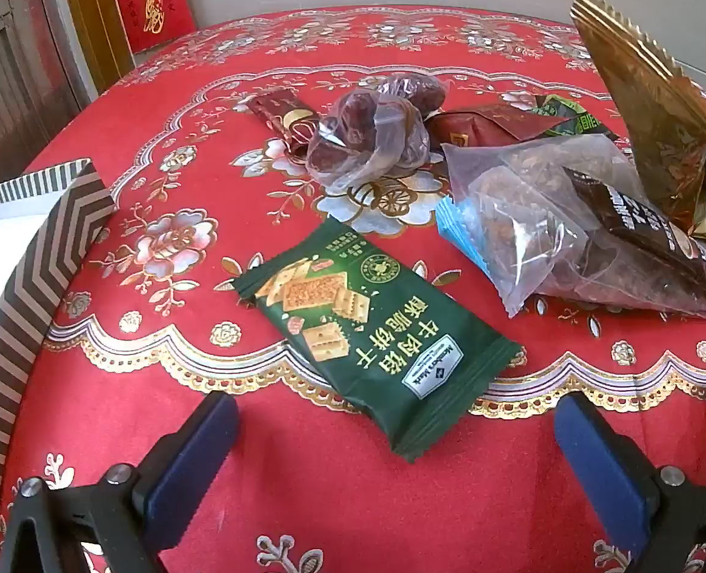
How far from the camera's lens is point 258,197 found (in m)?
0.179

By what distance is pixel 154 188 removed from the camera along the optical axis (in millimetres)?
197

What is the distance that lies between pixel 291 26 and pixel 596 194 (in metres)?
0.467

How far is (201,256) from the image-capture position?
6.25 inches

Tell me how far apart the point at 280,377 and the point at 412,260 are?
6.8 centimetres

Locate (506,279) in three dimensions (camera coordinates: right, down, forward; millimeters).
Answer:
(47, -2, 108)

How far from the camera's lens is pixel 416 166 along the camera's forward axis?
173mm

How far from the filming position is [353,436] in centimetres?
10.8

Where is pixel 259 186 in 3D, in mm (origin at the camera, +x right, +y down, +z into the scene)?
(-49, -51, 184)

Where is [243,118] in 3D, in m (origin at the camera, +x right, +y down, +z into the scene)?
(-0.079, -0.117, 0.235)

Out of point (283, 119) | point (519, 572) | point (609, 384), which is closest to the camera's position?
point (519, 572)

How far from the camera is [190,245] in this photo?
16.4 cm

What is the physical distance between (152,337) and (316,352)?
2.91 inches

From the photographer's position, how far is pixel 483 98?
23.1 cm

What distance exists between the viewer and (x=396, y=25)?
1.205 ft

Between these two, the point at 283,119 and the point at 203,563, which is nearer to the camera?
the point at 203,563

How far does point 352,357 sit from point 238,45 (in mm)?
433

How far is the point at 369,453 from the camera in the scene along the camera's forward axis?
0.105m

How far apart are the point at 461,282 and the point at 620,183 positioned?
73 mm

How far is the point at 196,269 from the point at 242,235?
0.026 metres

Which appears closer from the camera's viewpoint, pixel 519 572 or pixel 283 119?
pixel 519 572

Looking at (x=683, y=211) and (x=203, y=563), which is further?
(x=683, y=211)

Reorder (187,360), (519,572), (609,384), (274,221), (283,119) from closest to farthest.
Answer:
(519,572) < (609,384) < (187,360) < (274,221) < (283,119)
